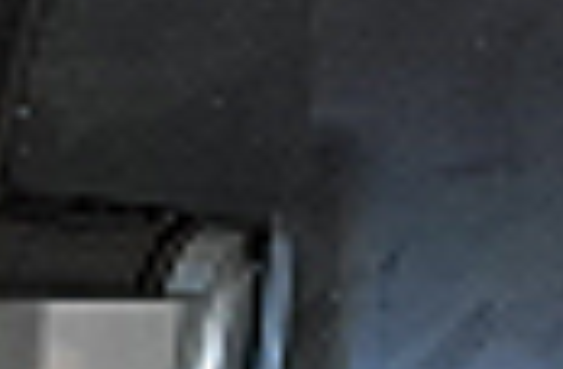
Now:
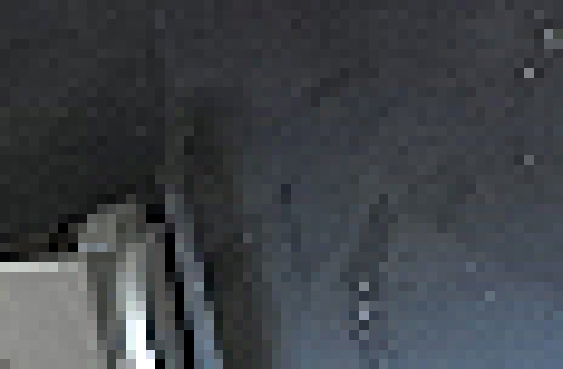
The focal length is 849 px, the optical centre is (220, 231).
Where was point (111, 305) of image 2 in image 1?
[192, 351]
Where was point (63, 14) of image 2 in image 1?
out of view
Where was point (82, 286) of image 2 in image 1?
[167, 325]
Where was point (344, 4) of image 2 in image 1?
[515, 86]
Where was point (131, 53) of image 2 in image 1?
[274, 54]
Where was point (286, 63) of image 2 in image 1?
[434, 127]
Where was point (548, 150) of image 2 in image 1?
out of view
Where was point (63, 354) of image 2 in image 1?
out of view
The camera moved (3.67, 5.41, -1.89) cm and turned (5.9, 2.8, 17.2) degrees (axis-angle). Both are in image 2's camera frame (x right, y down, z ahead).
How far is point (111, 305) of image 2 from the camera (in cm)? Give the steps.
In image 1: (192, 351)
Lens distortion: small
Without the rotation = (192, 351) rotated by (-5.9, -2.8, -17.2) degrees = (201, 450)
Parallax in y = 450 - 305 = 145 px
Pixels from centre = 450 - 231 = 219 px
Depth = (focal length * move down - pixels from centre * move ahead) / parallax = (849 * 5.41 - 219 * (-1.89)) / 145 = (4593.09 - (-413.91)) / 145 = 5007 / 145 = 34.5 cm
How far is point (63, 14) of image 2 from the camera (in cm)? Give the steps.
In image 1: out of view, so can't triangulate
Estimated depth: about 52.4 cm
